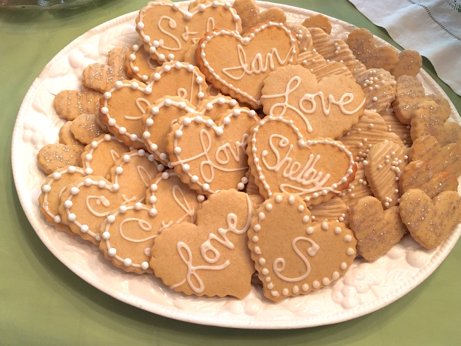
I want to know how far the cursive icing script at pixel (310, 102) is from the camera.
(A) 179.2 cm
(B) 91.1 cm
(C) 46.3 cm
C
Estimate the distance that separates the decorated sugar cookie at pixel (209, 249) and the cursive icing script at pixel (310, 102).
(A) 22.3 cm
(B) 14.1 cm
(C) 55.2 cm
(D) 35.1 cm
B
What's the depth to the decorated sugar cookie at pixel (209, 249)?
(A) 42.5 cm
(B) 24.5 cm
(C) 14.1 cm
A
camera to the icing word love at pixel (313, 101) distance pls
(A) 46.3 cm
(B) 27.5 cm
A
Distance from camera to the heart-shaped cookie at pixel (143, 95): does it exceed 20 cm?
(A) Yes
(B) No
A
Find the distance between the icing word love at pixel (313, 101) and the heart-shaped cookie at pixel (143, 95).
(A) 21.3 cm
(B) 13.3 cm
B
Estimate the distance between the camera and the point at (310, 279).
(A) 69.7 cm
(B) 43.0 cm
(C) 26.5 cm
(D) 16.3 cm
B
how far is the point at (454, 219) from the point at (387, 233) in real life
(A) 12.8 cm
(B) 8.5 cm
(C) 5.6 cm
(D) 19.4 cm
C
